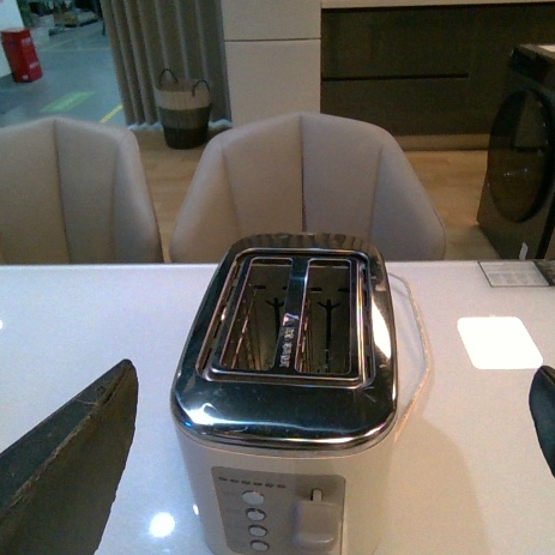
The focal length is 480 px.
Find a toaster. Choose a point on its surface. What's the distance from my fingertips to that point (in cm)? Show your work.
Where the fingertips would meet: at (331, 380), depth ≈ 10.0 cm
Toaster: at (284, 387), depth ≈ 30.7 cm
Forward = object depth − fingertip depth = 30.7 − 10.0 = 20.7 cm
Right of the fingertips ≈ -1.4 cm
Down from the fingertips ≈ 5.1 cm
Total distance = √(forward² + right² + down²) = √(20.7² + (-1.4)² + 5.1²) = 21.4 cm
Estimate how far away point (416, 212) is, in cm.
85.4
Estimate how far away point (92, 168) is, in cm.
93.7
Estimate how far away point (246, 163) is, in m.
0.89
